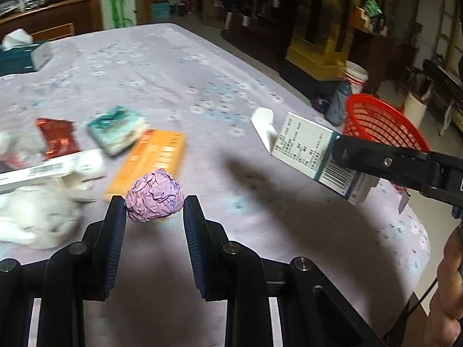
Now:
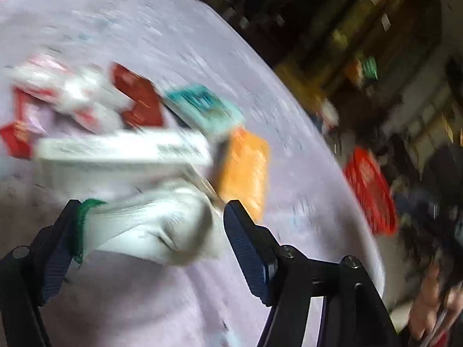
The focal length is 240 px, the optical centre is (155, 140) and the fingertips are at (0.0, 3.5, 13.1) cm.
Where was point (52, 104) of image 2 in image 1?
out of view
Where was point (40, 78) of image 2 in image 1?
out of view
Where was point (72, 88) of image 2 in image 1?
out of view
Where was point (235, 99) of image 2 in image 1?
[172, 103]
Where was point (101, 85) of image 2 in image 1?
[20, 138]
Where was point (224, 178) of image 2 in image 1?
[115, 179]
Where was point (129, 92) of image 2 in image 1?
[48, 135]
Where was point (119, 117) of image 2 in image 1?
[42, 155]
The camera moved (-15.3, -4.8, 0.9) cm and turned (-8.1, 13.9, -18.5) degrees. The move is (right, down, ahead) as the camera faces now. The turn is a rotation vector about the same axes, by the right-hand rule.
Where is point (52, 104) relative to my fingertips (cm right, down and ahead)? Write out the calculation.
Same point in image 1: out of view, so can't triangulate
Depth ≈ 15.1 cm
Right of the camera ≈ -7.0 cm
Down from the camera ≈ -2.5 cm
Offset = (right, down, depth) - fingertips = (-7.0, -2.5, 15.1) - (0.0, 3.5, 13.1) = (-7.0, -6.0, 2.0) cm
Between the fingers? no
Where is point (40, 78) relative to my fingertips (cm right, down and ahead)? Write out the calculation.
Same point in image 1: out of view, so can't triangulate
Depth ≈ 13.7 cm
Right of the camera ≈ -7.4 cm
Down from the camera ≈ -4.0 cm
Offset = (right, down, depth) - fingertips = (-7.4, -4.0, 13.7) - (0.0, 3.5, 13.1) = (-7.4, -7.5, 0.6) cm
Between the fingers? no
